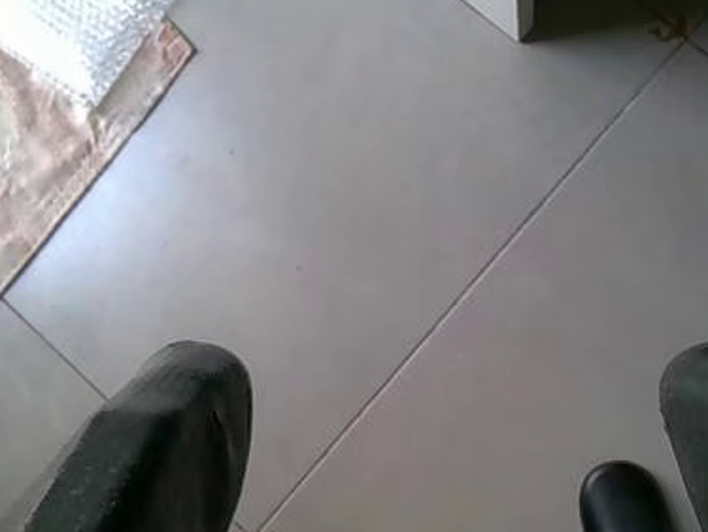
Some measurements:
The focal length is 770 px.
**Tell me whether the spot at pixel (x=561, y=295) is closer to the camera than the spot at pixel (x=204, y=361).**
no

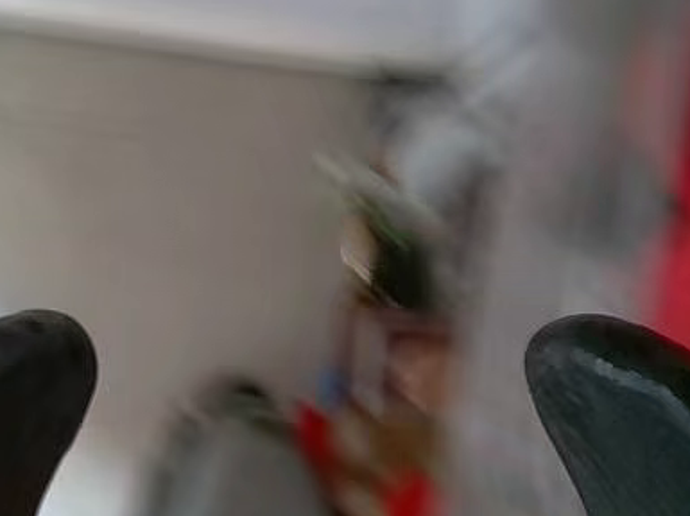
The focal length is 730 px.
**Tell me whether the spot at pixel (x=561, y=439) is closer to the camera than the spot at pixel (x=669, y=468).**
no

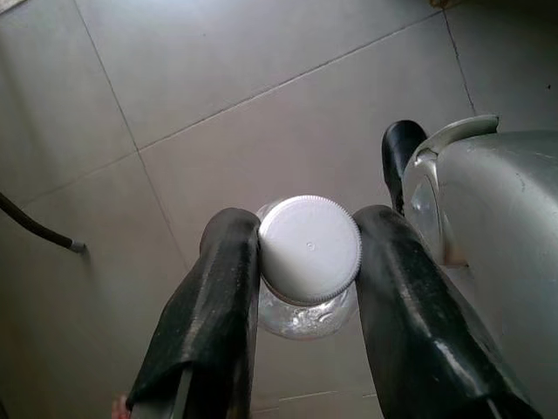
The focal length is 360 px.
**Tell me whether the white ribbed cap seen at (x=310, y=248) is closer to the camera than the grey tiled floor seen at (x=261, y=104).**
yes

